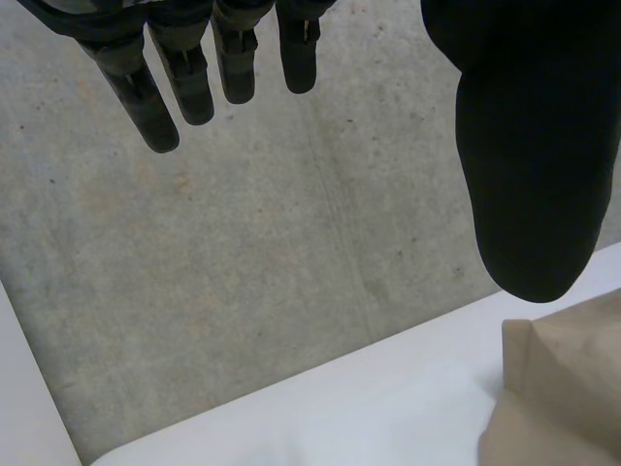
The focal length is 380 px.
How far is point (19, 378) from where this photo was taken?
0.570 m

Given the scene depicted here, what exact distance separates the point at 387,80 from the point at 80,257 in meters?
0.633

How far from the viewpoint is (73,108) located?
61.3 cm

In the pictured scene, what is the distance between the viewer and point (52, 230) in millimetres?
622

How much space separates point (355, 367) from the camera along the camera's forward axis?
26.82 inches

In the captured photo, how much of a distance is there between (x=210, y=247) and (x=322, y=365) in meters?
0.308

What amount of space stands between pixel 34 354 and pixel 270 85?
0.608 m

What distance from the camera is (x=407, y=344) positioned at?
708mm

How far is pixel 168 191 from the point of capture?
2.146 ft

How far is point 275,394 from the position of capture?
0.675 meters

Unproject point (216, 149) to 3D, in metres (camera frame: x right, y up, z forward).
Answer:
(-0.165, 0.152, 0.665)

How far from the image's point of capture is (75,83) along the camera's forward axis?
0.610m

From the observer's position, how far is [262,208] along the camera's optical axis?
2.262 feet

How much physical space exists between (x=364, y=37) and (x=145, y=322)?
0.651 m

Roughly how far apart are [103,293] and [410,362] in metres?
0.537

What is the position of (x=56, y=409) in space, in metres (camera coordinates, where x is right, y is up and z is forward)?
(-0.431, -0.293, 0.639)

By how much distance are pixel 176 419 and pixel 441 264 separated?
0.586 m

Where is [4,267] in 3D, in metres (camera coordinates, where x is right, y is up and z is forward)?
(-0.498, -0.051, 0.612)

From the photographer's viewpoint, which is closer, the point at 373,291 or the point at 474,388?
the point at 474,388
